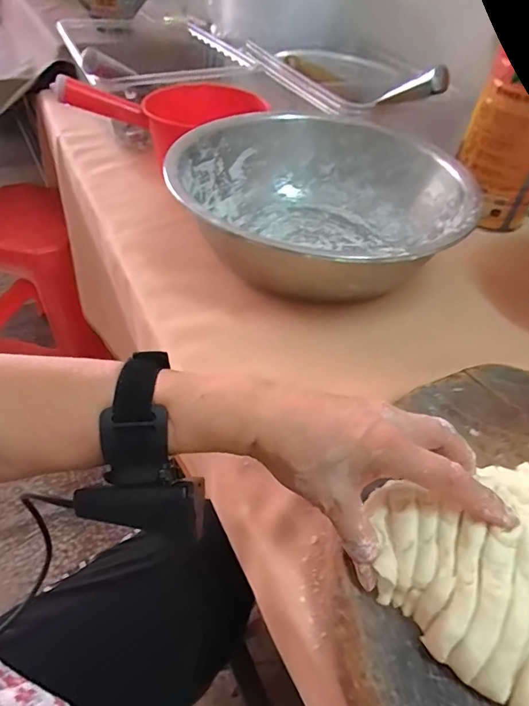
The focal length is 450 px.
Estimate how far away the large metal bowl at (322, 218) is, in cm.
52.5
